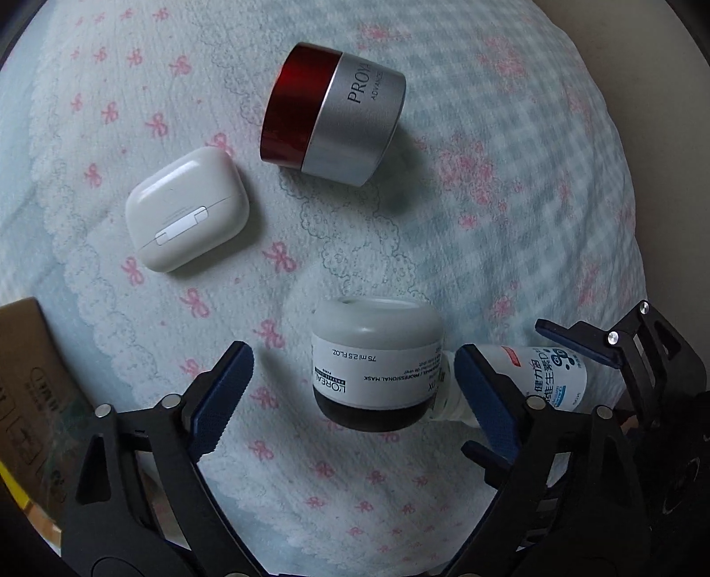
From where the picture was taken, the spot at pixel column 196, row 332 is about 116 mm away.
The straight-line distance between the spot at pixel column 544, row 384 and the spot at pixel column 364, row 217 is 131 mm.
Judging by eye, the spot at pixel column 364, row 217 is 127 mm from the camera.
Between the spot at pixel column 544, row 384 and the spot at pixel column 558, row 161, the nearer to the camera turns out to be the spot at pixel column 544, row 384.
